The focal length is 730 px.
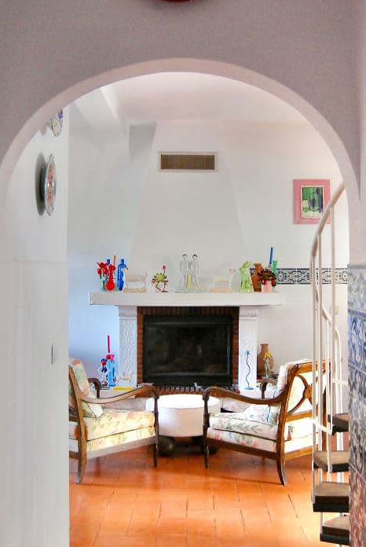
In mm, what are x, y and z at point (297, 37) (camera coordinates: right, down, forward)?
(382, -789, 2418)

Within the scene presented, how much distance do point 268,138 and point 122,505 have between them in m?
4.23

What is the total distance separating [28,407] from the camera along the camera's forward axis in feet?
10.1

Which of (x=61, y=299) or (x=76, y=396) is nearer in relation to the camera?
(x=61, y=299)

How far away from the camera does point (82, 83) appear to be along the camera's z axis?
245cm

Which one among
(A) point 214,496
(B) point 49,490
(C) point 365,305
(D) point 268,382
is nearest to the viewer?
(C) point 365,305

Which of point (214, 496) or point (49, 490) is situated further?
point (214, 496)

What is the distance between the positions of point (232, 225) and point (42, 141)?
170 inches

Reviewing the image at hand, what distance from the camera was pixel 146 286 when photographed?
24.5ft

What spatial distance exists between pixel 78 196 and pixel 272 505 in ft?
13.4

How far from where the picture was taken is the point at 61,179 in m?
3.84

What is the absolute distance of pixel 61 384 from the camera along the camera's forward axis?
3.82m

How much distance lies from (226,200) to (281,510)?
3.65m

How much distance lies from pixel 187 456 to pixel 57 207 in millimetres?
3054

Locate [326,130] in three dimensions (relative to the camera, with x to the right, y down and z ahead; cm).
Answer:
(49, -49, 246)

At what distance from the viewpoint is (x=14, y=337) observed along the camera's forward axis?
2843mm

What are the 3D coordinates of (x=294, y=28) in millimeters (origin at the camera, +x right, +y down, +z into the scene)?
(375, -819, 2419)

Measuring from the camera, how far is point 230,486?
17.0ft

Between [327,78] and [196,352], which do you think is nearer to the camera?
[327,78]

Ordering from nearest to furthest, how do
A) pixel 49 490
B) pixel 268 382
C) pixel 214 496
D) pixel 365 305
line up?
1. pixel 365 305
2. pixel 49 490
3. pixel 214 496
4. pixel 268 382

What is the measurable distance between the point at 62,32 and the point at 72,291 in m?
5.42

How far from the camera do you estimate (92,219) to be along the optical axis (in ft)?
25.3

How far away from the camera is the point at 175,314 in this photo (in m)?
7.51
